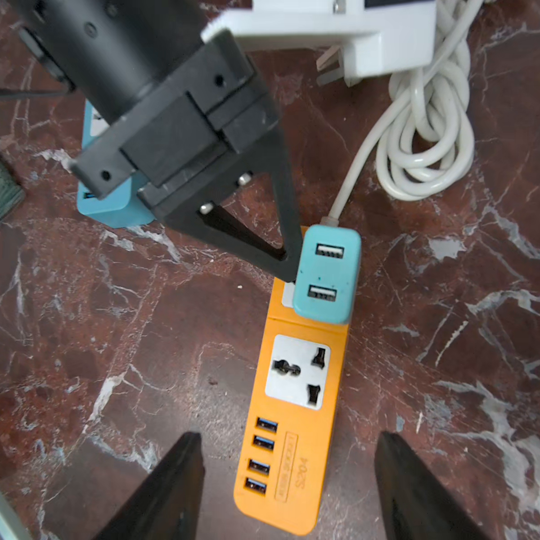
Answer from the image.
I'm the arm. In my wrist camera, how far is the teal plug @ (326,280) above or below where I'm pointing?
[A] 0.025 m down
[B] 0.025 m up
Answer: B
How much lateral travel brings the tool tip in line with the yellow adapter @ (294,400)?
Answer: 0.002 m right
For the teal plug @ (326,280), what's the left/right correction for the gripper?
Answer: 0.016 m right
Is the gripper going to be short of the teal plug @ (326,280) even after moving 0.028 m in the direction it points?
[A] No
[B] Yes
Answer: B
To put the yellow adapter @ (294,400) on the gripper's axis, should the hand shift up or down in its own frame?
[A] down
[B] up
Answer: A
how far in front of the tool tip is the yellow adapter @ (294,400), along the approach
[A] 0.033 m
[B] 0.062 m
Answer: B
